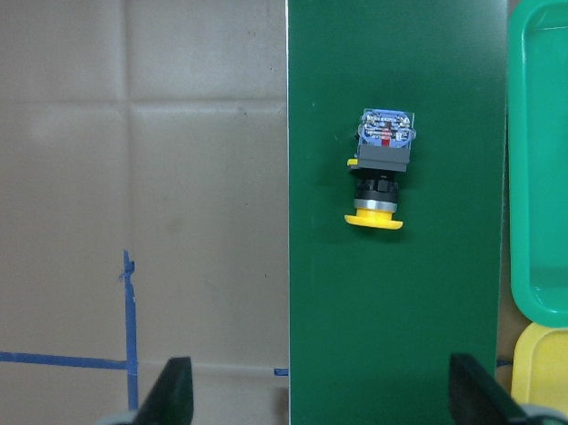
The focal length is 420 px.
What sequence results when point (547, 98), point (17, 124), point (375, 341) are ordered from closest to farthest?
1. point (375, 341)
2. point (547, 98)
3. point (17, 124)

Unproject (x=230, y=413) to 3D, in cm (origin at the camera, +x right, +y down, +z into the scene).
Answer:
(-5.1, 19.2, 40.1)

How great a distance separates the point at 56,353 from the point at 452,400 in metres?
0.399

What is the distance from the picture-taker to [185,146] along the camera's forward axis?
38.0 centimetres

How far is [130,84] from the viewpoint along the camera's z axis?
0.381 m

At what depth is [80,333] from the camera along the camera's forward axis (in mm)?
411

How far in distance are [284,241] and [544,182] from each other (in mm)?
225

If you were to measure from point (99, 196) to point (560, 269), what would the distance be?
1.357 ft

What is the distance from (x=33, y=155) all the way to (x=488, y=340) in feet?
1.382

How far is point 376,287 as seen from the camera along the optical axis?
302 mm

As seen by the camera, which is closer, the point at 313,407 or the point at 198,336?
the point at 313,407

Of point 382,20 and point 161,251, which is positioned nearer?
point 382,20

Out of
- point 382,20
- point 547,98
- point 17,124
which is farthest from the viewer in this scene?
point 17,124

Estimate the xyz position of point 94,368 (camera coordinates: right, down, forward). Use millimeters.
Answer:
(-185, 152, 413)

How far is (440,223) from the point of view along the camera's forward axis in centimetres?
29.3

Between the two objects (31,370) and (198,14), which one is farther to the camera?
(31,370)

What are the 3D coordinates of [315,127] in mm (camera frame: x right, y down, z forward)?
(22, -60, 295)

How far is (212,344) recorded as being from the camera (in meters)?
0.397

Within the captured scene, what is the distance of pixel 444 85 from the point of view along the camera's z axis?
0.928 ft

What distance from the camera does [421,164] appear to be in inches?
11.41

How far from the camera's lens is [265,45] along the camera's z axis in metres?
0.363

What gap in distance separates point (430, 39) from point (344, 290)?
0.183m

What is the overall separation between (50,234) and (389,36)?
348 mm
